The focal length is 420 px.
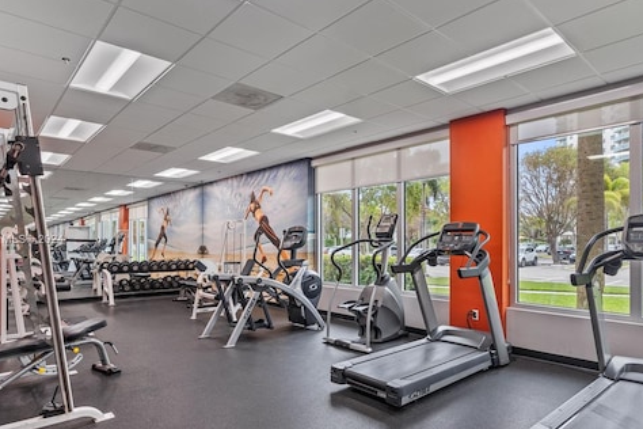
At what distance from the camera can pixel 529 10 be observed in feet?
9.70

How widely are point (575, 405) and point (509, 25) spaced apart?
272 cm

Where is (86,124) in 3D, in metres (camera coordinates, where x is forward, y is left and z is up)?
(5.70, 3.11, 1.18)

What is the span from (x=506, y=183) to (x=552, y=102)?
0.98 metres

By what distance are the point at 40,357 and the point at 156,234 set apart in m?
7.80

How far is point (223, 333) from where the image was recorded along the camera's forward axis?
5.85 m

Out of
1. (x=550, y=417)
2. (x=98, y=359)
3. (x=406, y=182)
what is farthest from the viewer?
(x=406, y=182)

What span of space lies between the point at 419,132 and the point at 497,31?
2778 mm

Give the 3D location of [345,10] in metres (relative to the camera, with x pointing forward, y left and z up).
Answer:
(2.96, -0.16, 1.38)

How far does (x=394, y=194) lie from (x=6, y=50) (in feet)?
16.1

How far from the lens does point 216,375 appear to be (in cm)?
398

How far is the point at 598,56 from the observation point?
3621mm

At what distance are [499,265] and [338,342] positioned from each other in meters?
2.13

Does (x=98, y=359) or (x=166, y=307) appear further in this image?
(x=166, y=307)

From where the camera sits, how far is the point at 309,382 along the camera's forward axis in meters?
3.81

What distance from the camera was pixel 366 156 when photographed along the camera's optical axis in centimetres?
700

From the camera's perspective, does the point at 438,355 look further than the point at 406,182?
No

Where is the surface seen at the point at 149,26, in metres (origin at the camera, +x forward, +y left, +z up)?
(3.17, 1.24, 1.35)

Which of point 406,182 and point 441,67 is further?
point 406,182

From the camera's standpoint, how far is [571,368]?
168 inches

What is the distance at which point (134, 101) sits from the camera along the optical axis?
185 inches

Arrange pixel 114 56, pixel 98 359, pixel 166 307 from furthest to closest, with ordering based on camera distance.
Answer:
pixel 166 307
pixel 98 359
pixel 114 56

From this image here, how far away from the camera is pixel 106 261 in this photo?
874 cm
